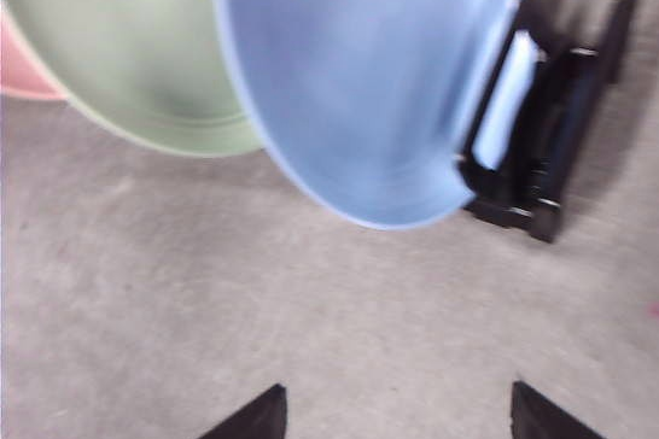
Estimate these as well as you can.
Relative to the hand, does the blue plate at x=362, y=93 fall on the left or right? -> left
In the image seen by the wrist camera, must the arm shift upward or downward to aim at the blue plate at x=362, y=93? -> up
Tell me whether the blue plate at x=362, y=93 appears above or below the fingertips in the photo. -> above
